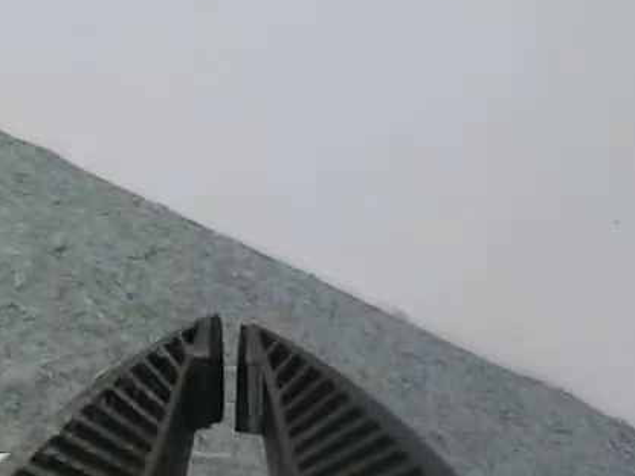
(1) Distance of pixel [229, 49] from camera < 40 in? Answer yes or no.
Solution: yes
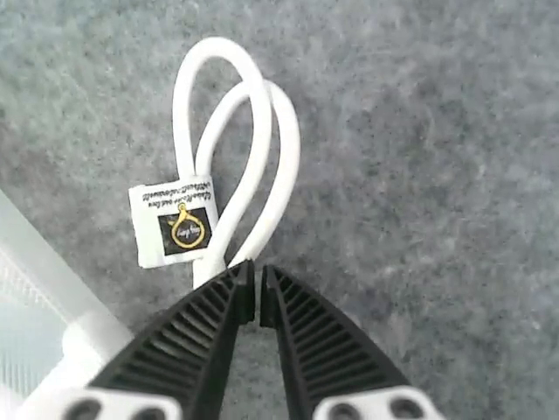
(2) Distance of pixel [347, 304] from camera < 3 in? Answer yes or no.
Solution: no
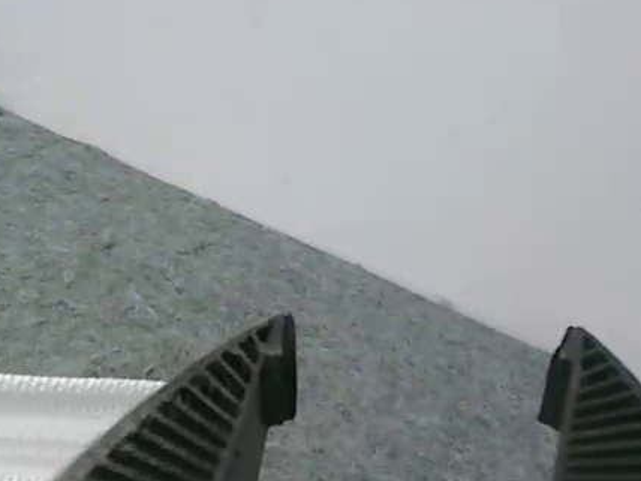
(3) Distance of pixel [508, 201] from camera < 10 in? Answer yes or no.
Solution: no
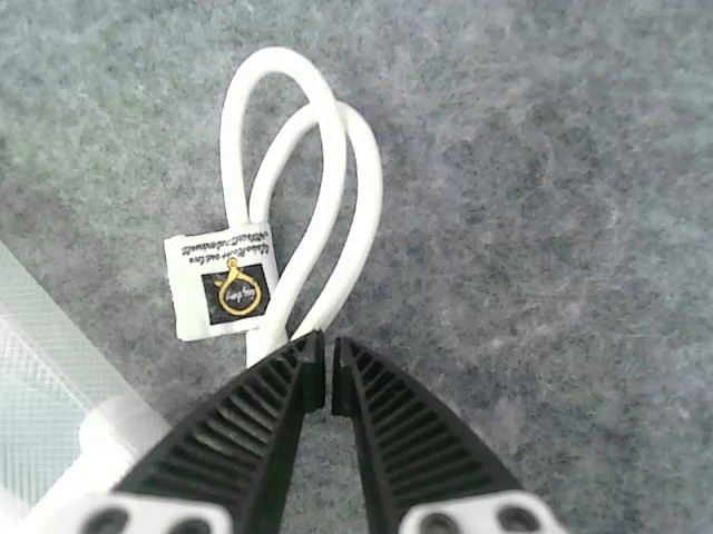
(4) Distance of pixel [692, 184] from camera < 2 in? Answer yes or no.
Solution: no
